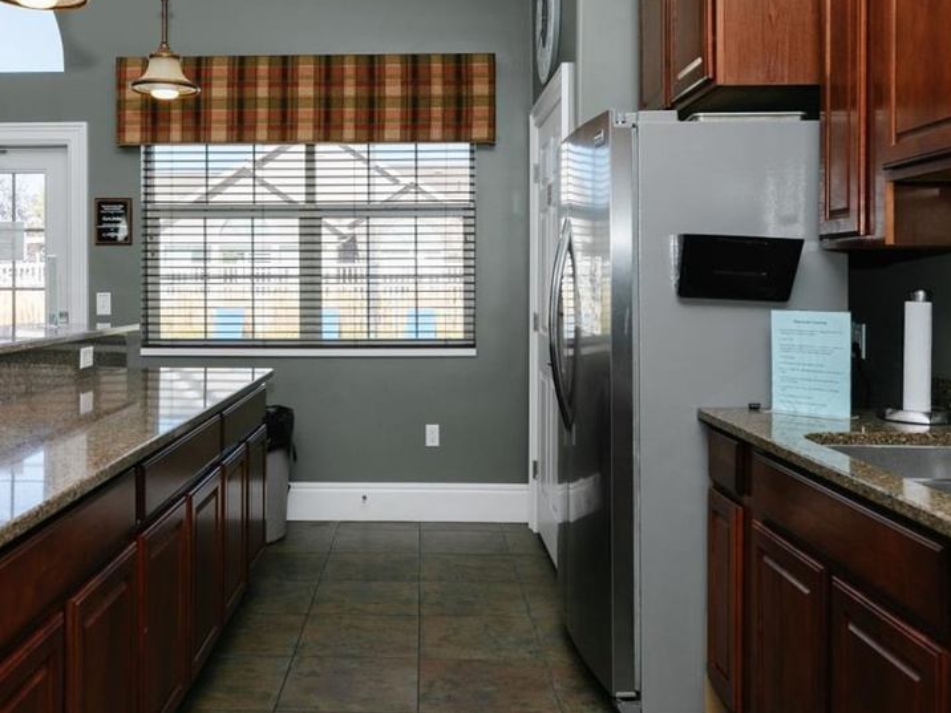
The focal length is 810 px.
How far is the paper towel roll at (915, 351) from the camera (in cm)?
208.0
